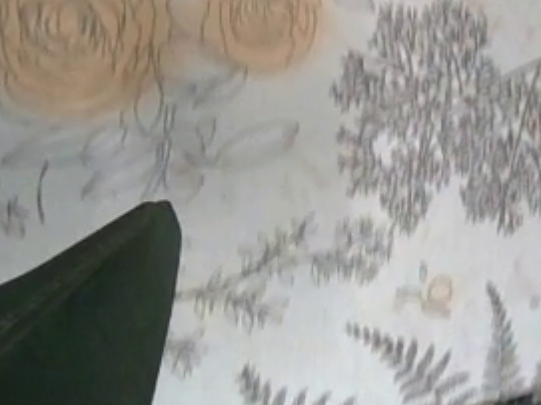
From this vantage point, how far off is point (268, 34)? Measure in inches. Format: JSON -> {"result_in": 7.8}
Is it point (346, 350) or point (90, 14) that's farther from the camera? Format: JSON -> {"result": "point (346, 350)"}
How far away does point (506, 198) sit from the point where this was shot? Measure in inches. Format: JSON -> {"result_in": 9.1}
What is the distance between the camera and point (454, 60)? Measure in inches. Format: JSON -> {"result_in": 8.5}
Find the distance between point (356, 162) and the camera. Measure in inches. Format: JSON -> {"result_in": 8.4}
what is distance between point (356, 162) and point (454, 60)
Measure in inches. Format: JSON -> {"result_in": 1.4}
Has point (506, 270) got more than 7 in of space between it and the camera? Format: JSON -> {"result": true}
